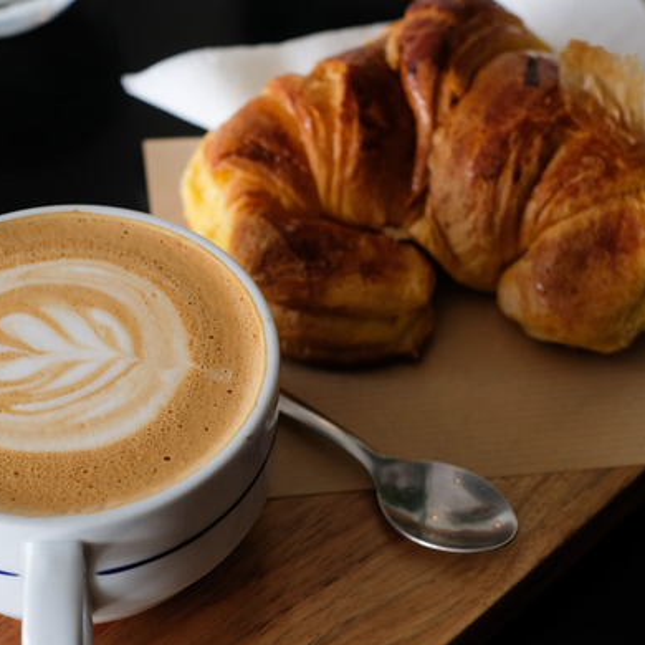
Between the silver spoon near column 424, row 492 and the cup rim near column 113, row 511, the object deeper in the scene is the silver spoon.
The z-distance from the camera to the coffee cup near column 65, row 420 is 39.6 centimetres.
